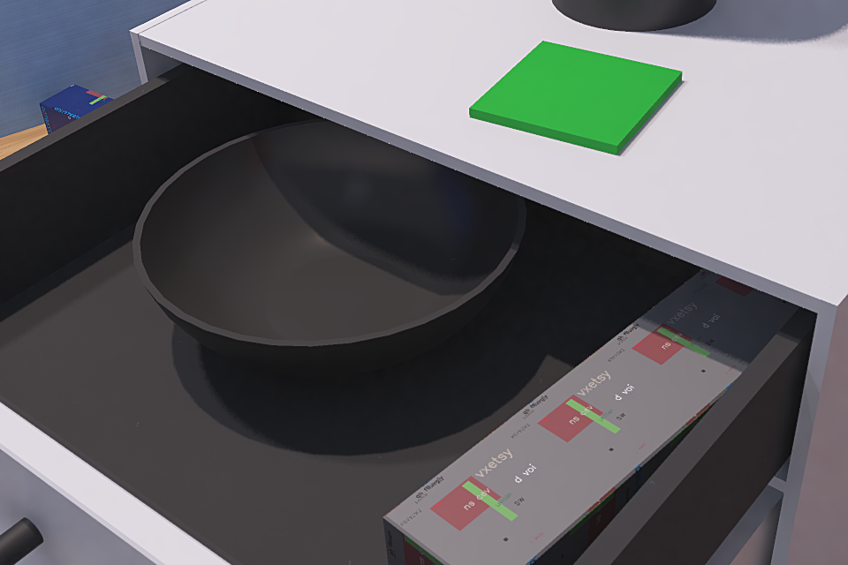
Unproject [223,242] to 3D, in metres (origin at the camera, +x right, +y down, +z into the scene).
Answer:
(-0.088, -0.018, 0.530)

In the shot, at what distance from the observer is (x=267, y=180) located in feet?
1.795

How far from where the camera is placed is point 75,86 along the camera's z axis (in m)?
1.154

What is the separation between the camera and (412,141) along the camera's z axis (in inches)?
18.39

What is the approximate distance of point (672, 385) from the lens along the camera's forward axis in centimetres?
41.6

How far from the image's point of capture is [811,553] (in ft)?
1.579

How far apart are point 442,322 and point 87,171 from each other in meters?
0.200

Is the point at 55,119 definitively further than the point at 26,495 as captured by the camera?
Yes

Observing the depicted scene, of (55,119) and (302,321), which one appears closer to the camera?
(302,321)

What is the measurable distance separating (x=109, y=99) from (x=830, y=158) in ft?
2.720

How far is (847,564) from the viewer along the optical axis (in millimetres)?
555

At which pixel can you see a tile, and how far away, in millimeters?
(577, 96), 478 millimeters

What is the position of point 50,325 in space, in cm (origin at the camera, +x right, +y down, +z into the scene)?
(-16.1, 1.8, 51.9)

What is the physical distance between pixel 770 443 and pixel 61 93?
89.7 centimetres

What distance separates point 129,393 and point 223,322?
0.047 meters

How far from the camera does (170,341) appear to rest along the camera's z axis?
0.506 metres

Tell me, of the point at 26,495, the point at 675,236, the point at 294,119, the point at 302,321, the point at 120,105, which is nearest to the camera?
the point at 26,495

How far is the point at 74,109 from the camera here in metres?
1.119
